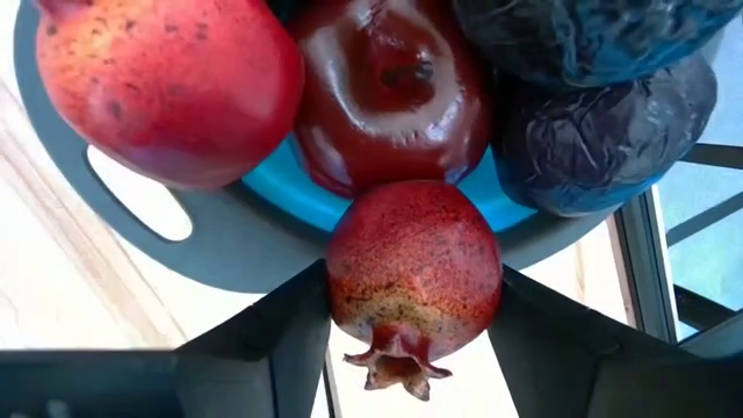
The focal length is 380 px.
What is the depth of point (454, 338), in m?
0.083
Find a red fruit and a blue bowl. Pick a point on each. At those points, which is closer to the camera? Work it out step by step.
Red fruit: at (413, 251), depth ≈ 8.2 cm
Blue bowl: at (276, 180), depth ≈ 11.5 cm
Compare the depths: 8.2 < 11.5
Closer to the camera: red fruit
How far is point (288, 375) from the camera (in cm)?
6.7
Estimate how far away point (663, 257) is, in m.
0.306
